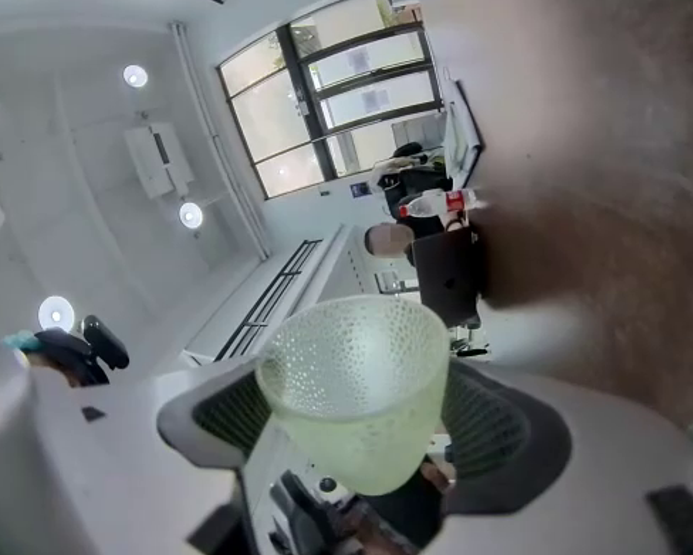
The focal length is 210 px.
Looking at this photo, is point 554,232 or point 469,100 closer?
point 554,232

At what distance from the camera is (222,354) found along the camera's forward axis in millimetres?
2938

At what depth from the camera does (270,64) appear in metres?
2.986

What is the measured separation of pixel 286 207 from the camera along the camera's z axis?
4.698 metres

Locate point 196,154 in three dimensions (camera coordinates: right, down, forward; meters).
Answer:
(-3.347, -2.622, 3.747)

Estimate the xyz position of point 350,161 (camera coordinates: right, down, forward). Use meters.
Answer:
(0.057, -2.366, 3.985)

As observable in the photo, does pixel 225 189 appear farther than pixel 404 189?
Yes

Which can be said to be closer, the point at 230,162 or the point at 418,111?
the point at 418,111

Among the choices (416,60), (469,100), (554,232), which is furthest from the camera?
(416,60)

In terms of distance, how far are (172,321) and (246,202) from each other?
9.912 feet

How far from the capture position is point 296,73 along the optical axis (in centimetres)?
301.0

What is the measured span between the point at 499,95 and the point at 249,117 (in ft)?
17.631

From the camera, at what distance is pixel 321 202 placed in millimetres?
4419

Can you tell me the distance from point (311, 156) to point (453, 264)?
4435 millimetres

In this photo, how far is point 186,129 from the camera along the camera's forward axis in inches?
133.91

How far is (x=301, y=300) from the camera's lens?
297.2 cm

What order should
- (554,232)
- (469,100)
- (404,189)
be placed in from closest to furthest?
(554,232), (469,100), (404,189)

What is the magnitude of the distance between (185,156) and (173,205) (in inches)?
42.74

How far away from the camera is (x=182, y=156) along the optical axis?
3460 millimetres

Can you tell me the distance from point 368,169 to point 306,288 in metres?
2.674

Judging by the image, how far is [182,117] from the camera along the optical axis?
3219 mm

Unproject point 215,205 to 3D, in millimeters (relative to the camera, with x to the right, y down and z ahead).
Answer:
(-3178, -1671, 4552)

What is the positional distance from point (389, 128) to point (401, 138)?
0.319 metres
